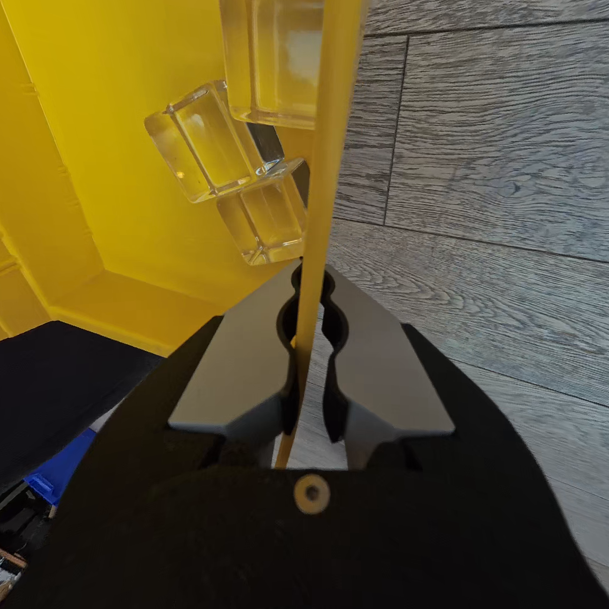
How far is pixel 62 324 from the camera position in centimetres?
43.4

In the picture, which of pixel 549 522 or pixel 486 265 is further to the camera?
pixel 486 265

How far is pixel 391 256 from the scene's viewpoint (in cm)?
34.8

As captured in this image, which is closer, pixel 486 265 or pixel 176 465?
pixel 176 465

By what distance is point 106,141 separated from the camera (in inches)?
7.16

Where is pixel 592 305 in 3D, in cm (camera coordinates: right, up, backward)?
(27.9, 0.1, -27.8)

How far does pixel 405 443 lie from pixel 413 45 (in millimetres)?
307

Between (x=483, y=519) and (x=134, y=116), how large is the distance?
0.222m

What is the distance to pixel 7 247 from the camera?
0.196 m

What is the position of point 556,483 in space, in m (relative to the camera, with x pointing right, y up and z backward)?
(0.358, -0.251, -0.426)

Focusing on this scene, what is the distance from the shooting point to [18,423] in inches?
16.24

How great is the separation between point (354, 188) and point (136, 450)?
32.0 centimetres

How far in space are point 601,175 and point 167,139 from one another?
317 mm

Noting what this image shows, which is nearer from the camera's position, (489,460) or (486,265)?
(489,460)

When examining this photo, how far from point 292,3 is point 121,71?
11.5 cm

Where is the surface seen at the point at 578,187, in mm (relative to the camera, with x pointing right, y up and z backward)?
(230, 99, -235)

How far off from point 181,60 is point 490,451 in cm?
19.5

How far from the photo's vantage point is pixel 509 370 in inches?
14.07

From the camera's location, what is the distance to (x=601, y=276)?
0.262 m

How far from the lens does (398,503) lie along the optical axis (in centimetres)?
5.0

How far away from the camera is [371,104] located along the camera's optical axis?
27.1cm
